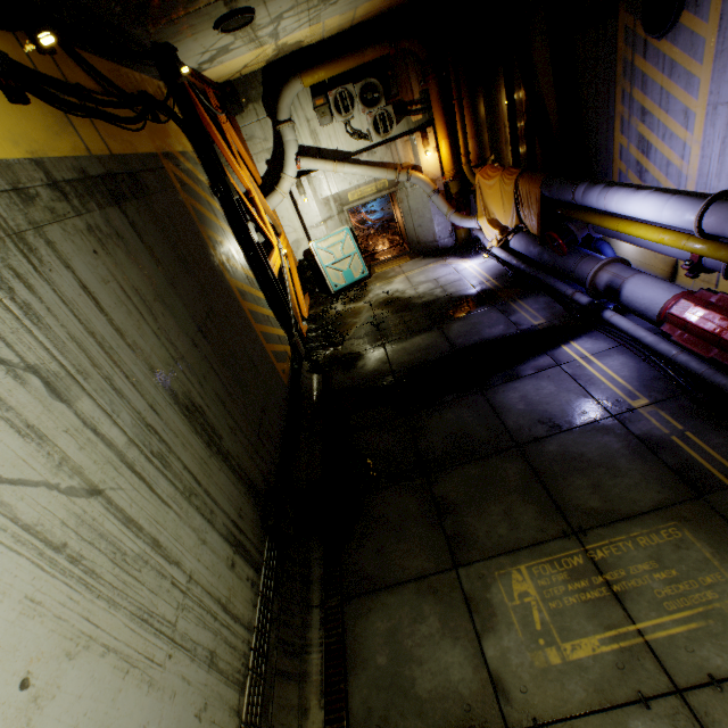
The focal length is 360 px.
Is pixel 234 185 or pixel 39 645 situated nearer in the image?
pixel 39 645

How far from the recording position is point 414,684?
3.74 metres

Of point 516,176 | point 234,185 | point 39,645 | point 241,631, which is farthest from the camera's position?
point 516,176

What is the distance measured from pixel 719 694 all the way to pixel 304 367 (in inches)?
323

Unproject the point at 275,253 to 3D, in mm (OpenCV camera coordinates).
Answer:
(-2632, -3311, 10867)

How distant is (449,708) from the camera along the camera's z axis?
351cm

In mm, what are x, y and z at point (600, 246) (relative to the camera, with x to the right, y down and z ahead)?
(5760, -2873, 8883)

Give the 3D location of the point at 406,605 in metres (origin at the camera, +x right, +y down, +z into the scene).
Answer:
(0.51, 2.89, 4.36)

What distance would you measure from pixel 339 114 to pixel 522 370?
9846 mm

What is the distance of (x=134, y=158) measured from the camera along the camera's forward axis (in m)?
4.59

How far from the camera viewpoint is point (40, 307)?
260cm

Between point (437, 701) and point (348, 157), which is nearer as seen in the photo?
point (437, 701)

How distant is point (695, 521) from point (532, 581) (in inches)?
76.8

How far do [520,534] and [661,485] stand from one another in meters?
1.84

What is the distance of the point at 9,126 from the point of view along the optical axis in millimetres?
2867

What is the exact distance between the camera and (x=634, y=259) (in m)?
8.26

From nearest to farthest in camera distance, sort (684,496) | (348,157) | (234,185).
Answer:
(684,496) < (234,185) < (348,157)

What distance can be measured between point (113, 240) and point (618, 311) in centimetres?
875

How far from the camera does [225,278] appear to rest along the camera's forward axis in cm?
624

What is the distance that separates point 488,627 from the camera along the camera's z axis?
393 centimetres

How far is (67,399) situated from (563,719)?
16.0ft

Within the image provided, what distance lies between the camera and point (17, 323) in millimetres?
2398

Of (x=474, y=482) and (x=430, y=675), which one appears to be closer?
(x=430, y=675)
